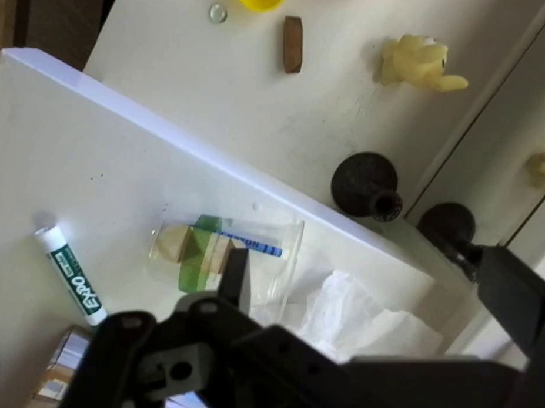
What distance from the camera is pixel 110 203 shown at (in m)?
0.356

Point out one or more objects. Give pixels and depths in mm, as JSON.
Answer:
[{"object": "raised white counter", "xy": [20, 168], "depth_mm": 341}, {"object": "blue crayon", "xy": [263, 248], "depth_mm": 370}, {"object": "marker", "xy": [73, 275], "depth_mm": 358}]

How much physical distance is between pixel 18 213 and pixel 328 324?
0.278 m

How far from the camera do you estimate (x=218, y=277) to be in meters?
0.334

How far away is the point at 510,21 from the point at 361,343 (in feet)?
1.515

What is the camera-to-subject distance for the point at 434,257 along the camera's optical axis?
1.565ft

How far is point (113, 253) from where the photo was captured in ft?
1.217

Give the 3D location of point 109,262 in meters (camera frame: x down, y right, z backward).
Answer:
(0.050, -0.139, -0.374)

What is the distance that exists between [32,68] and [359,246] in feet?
0.969

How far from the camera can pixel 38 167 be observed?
0.341 metres

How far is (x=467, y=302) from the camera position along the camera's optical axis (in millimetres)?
415

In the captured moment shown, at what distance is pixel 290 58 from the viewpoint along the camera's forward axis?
520 millimetres

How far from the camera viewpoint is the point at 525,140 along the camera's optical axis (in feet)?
1.959

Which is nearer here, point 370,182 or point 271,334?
point 271,334

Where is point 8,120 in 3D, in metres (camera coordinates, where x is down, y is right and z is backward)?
(-0.062, -0.196, -0.328)

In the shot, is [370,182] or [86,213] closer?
[86,213]

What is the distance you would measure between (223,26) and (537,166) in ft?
1.571
